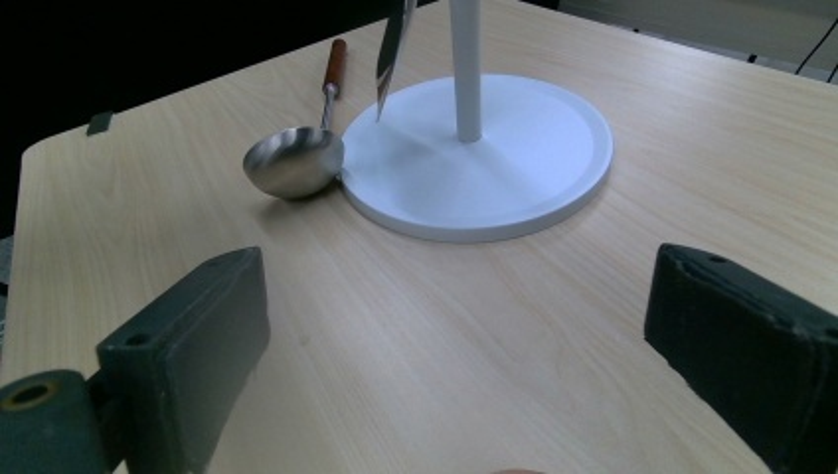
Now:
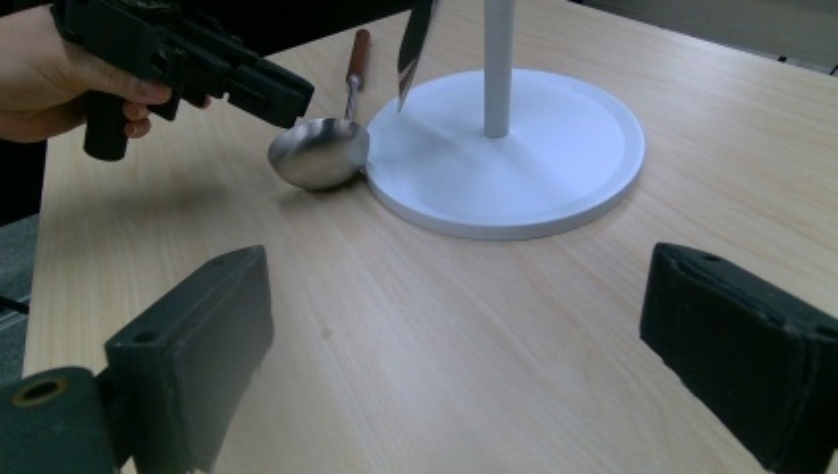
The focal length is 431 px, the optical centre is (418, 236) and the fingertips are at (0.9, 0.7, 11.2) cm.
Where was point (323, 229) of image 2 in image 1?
[300, 237]
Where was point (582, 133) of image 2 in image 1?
[551, 134]
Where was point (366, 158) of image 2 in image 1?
[341, 166]
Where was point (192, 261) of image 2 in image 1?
[169, 273]
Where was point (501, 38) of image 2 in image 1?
[468, 42]
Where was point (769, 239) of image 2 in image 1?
[732, 232]
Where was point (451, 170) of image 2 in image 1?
[426, 176]
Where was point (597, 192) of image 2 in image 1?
[567, 192]
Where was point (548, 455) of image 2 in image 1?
[522, 450]
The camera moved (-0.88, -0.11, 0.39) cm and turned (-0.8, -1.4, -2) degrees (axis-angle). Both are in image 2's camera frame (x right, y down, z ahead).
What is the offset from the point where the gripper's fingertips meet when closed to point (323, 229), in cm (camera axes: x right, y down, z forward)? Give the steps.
Same point in image 1: (300, 237)
Lens distortion: small
Corrected for the turn = (300, 237) rotated by (0.8, 1.4, 2) degrees = (311, 227)
Disparity in x = 311 − 323 = -12 px
Pixels from centre = 311 − 418 = -107 px
Depth = (focal length × move right − pixels from centre × move ahead) / disparity = (431 × (-0.88) − (-107) × 0.39) / (-12) = (-379.28 − (-41.73)) / (-12) = -337.55 / (-12) = 28.1 cm
Right of the camera = (x − centre x) × depth / focal length = (323 − 418) × 28.1 / 431 = -6.2 cm
Down from the camera = (y − centre y) × depth / focal length = (229 − 236) × 28.1 / 431 = -0.5 cm
Offset = (right, down, depth) − fingertips = (-6.2, -0.5, 28.1) − (0.9, 0.7, 11.2) = (-7.1, -1.2, 16.9) cm
Between the fingers? no
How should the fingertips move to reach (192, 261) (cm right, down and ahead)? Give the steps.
Same point in image 1: (169, 273)
Lens distortion: small
Corrected for the turn = (169, 273) rotated by (0.8, 1.4, 2) degrees = (182, 258)
Disparity in x = 182 − 192 = -10 px
Pixels from centre = 182 − 418 = -236 px
Depth = (focal length × move right − pixels from centre × move ahead) / disparity = (431 × (-0.88) − (-236) × 0.39) / (-10) = (-379.28 − (-92.04)) / (-10) = -287.24 / (-10) = 28.7 cm
Right of the camera = (x − centre x) × depth / focal length = (192 − 418) × 28.7 / 431 = -15.0 cm
Down from the camera = (y − centre y) × depth / focal length = (261 − 236) × 28.7 / 431 = 1.7 cm
Offset = (right, down, depth) − fingertips = (-15.0, 1.7, 28.7) − (0.9, 0.7, 11.2) = (-15.9, 1.0, 17.5) cm
Between the fingers? no
